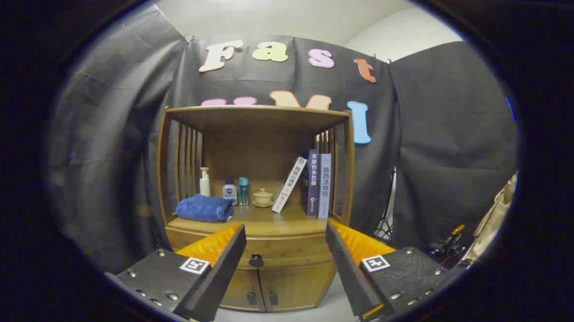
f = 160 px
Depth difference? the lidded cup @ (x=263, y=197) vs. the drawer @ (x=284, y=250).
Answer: Approximately 24.7 cm.
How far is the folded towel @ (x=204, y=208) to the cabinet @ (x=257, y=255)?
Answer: Approximately 22.1 cm.
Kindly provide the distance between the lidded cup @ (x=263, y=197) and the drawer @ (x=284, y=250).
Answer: Approximately 28.5 cm.
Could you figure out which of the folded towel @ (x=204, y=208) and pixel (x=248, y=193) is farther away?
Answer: Pixel (x=248, y=193).
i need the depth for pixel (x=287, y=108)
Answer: Approximately 41.0 cm.
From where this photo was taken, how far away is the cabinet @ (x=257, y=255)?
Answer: Approximately 36.1 cm.
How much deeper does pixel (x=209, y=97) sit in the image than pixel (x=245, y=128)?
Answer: Approximately 12.7 cm.
